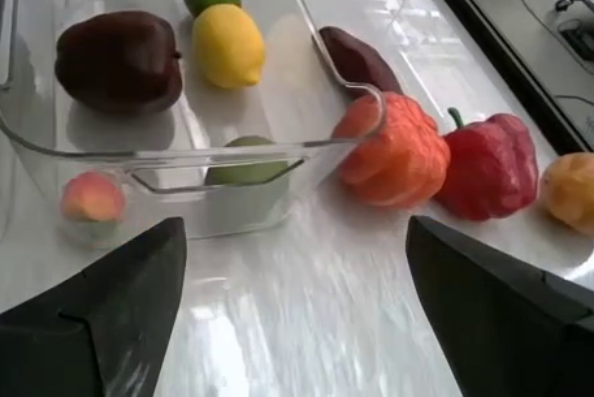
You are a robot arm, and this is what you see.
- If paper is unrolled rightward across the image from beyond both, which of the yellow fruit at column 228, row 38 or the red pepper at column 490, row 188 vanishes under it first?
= the yellow fruit
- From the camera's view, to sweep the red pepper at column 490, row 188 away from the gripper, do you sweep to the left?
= no
